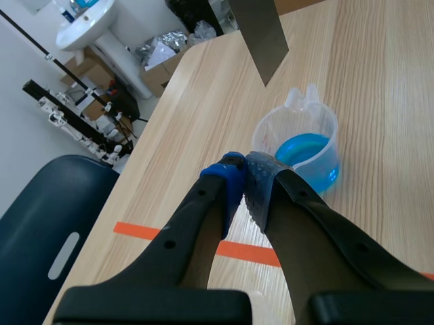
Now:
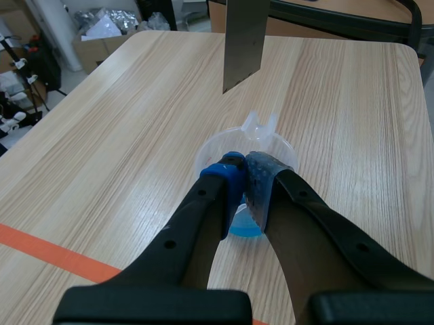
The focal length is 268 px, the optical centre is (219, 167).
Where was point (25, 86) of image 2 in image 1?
[115, 123]
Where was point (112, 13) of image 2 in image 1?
[163, 37]
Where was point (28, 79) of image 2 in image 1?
[116, 117]
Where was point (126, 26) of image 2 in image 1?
[177, 44]
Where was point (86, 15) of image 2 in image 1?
[144, 48]
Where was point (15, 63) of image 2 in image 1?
[105, 108]
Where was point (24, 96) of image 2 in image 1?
[117, 131]
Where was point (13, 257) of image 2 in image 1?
[145, 244]
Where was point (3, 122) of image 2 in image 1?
[107, 157]
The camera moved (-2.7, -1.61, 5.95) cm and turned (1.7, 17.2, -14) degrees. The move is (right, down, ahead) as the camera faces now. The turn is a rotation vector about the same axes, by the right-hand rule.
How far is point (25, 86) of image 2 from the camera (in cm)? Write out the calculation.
Same point in image 1: (115, 123)
Lens distortion: small
Without the rotation = (115, 123) rotated by (-1.7, -17.2, 14) degrees = (25, 85)
Shift in y = 85 - 86 = -1 px, too small to triangulate
Estimated depth ≈ 175.6 cm
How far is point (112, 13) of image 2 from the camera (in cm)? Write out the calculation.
Same point in image 1: (163, 37)
Lens distortion: small
Without the rotation = (163, 37) rotated by (-1.7, -17.2, 14) degrees = (110, 14)
Shift in x = 110 - 112 = -2 px, too small to triangulate
Estimated depth ≈ 205.2 cm
